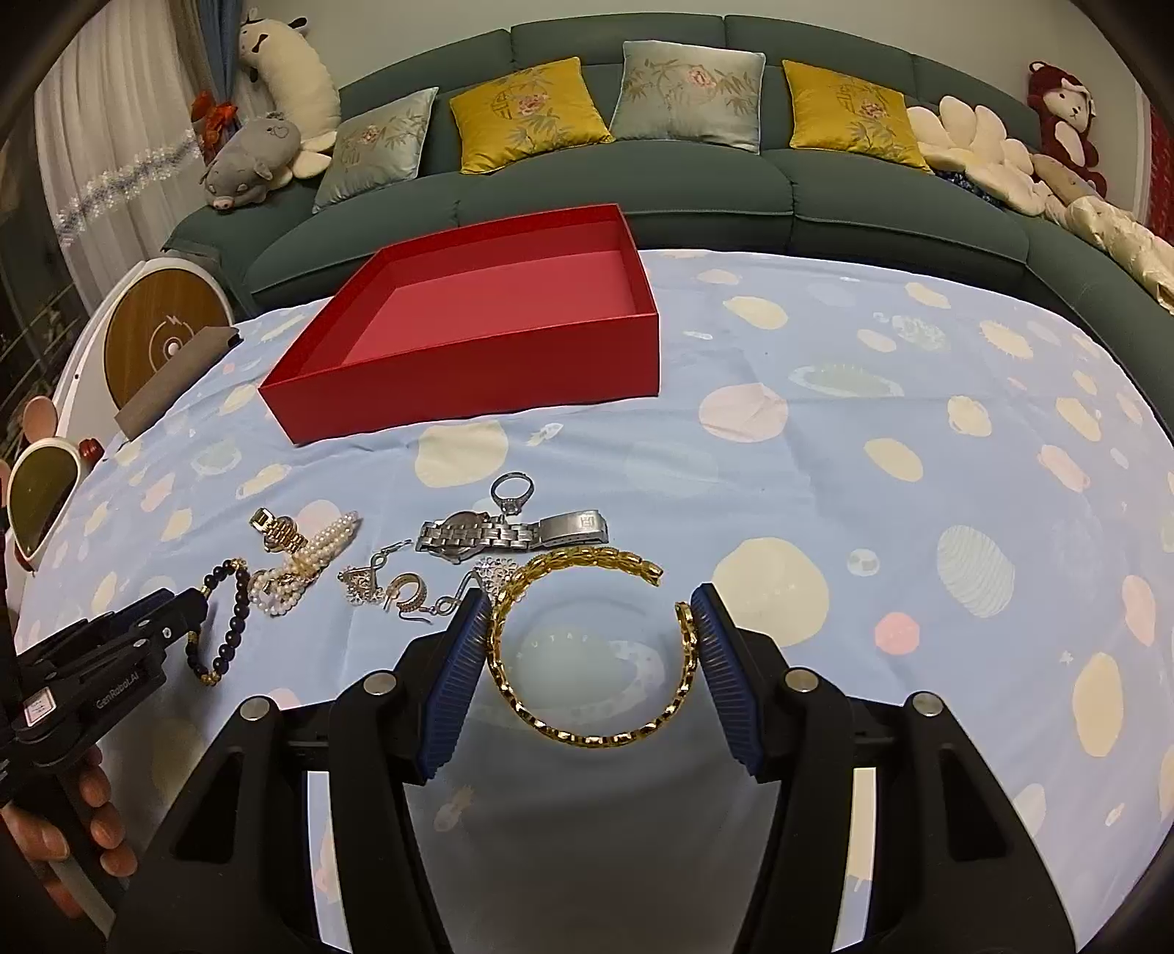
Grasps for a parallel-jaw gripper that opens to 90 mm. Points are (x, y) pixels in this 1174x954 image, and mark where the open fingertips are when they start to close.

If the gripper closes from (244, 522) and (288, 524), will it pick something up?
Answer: No

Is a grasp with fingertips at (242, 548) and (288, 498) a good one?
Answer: Yes

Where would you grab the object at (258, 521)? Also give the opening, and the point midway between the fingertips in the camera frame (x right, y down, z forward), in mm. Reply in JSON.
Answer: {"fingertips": [[251, 558], [287, 498]], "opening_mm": 43, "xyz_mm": [-176, 28, 204]}

